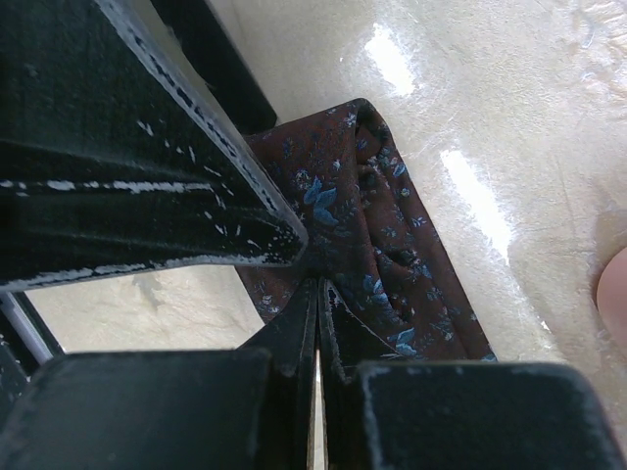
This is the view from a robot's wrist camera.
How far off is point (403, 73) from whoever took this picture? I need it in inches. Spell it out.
Six inches
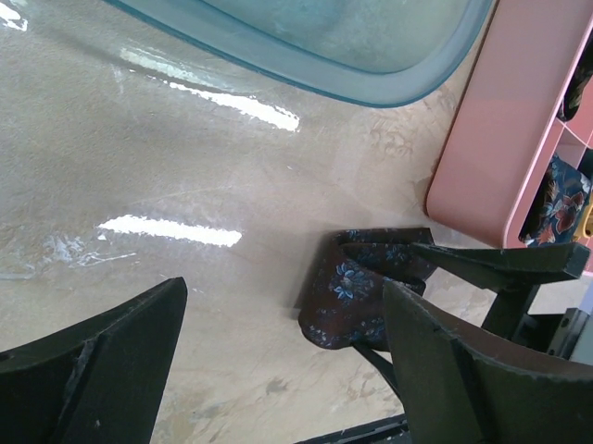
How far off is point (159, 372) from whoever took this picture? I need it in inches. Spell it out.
Five inches
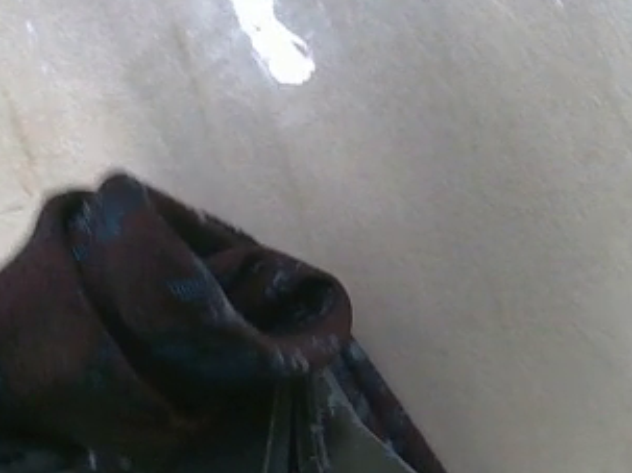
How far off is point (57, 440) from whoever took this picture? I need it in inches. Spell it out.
Three inches
